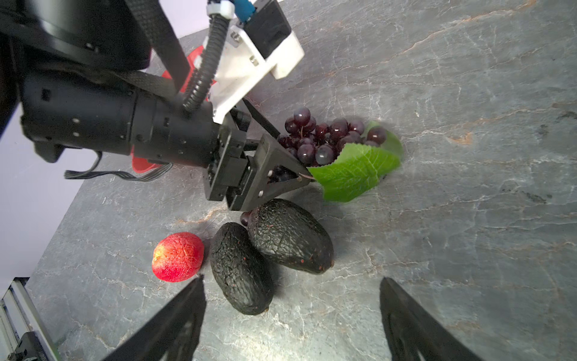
Operator: What left-right shift would put the TCP in line with the dark bumpy avocado located at (x=241, y=271) (centimetres)? Don't use digits.
Robot: Five centimetres left.
Operator: What left-right shift would put the TCP in line with the small red apple (centimetres)? Don't use digits.
Robot: Thirteen centimetres left.
Operator: Determine if the end effector, advanced 5.5 centimetres along its pointing direction, would still be short of the small red apple.
Robot: Yep.
Operator: Along the approach axis only, how far from the fingertips to the dark bumpy avocado located at (x=241, y=271) (centimetres)? Don't use digits.
Robot: Seven centimetres.
